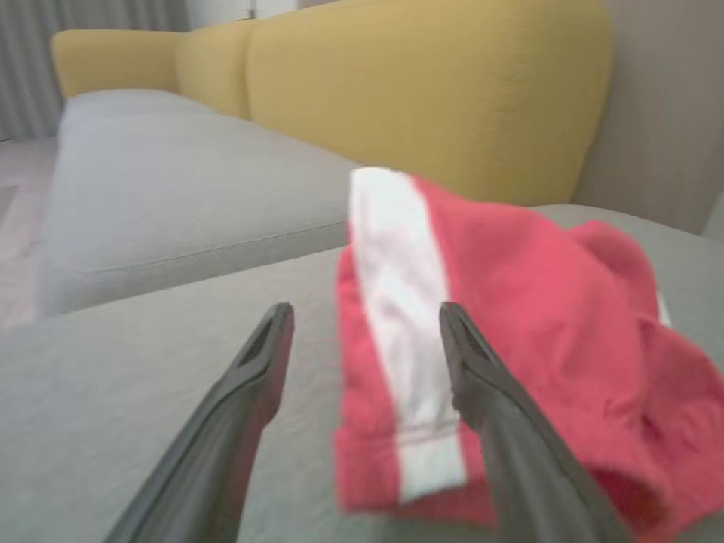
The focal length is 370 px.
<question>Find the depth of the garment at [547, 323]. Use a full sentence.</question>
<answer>Measured from the camera, the garment at [547, 323] is 4.6 inches away.</answer>
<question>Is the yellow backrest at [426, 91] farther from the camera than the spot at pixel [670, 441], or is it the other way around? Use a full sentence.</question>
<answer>Ranking the yellow backrest at [426, 91] and the spot at pixel [670, 441] by depth, the farther comes out as the yellow backrest at [426, 91].</answer>
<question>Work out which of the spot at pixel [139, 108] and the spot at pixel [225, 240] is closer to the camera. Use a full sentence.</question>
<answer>When the spot at pixel [139, 108] and the spot at pixel [225, 240] are compared by distance to the camera, the closer is the spot at pixel [225, 240].</answer>
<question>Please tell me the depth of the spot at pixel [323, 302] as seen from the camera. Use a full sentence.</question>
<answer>The spot at pixel [323, 302] is at a depth of 9.9 inches.</answer>
